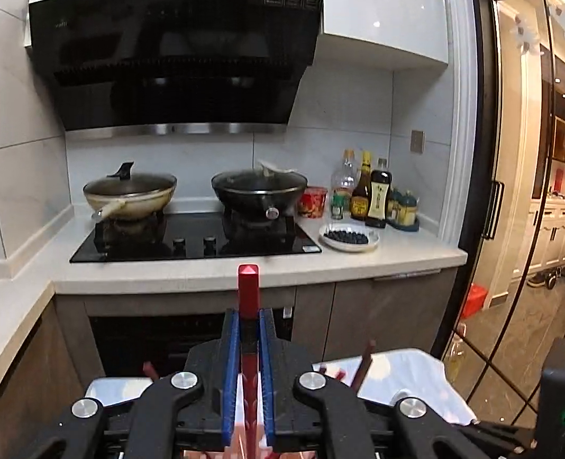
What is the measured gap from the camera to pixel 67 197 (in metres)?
1.136

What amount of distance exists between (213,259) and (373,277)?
0.476 m

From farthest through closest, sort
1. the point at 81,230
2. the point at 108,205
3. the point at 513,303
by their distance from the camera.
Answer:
the point at 81,230
the point at 513,303
the point at 108,205

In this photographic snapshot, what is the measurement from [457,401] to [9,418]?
2.913ft

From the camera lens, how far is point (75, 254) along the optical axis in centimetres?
83.7

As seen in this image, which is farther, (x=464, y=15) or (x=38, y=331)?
(x=464, y=15)

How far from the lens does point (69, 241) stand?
0.936 metres

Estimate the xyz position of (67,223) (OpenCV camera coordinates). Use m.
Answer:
(-0.845, -0.024, 1.089)

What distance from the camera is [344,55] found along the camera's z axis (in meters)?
1.151

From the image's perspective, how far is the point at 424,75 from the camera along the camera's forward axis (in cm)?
116.3

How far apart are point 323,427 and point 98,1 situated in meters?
1.047

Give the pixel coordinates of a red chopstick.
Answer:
(248, 291)

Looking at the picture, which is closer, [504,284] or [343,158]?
[343,158]

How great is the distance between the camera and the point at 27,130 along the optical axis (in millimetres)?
755

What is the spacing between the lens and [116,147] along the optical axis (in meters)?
1.165

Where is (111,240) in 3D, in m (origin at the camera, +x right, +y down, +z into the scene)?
(-0.544, 0.036, 0.938)

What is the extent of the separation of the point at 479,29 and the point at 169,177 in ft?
4.068

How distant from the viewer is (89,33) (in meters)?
0.701
